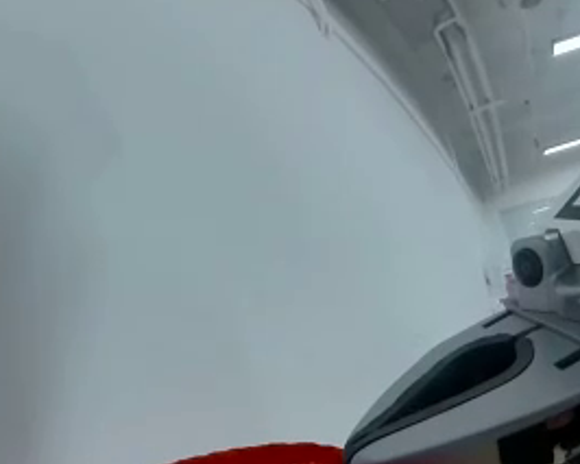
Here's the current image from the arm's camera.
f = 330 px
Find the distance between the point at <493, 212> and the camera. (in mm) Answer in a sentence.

The depth of the point at <493, 212> is 5217 millimeters.

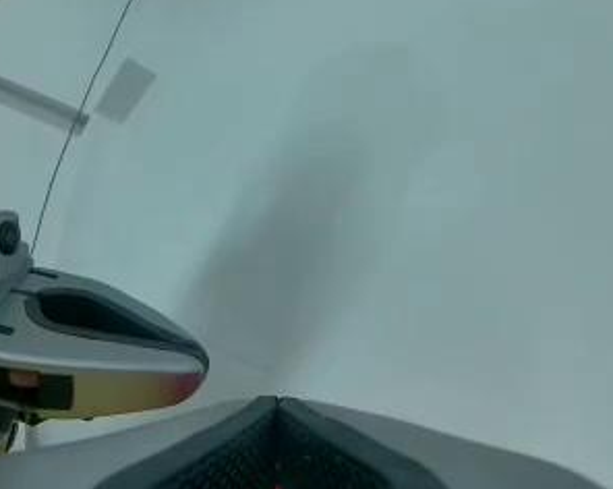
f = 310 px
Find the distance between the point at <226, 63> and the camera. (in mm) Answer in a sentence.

The depth of the point at <226, 63> is 626 millimeters.

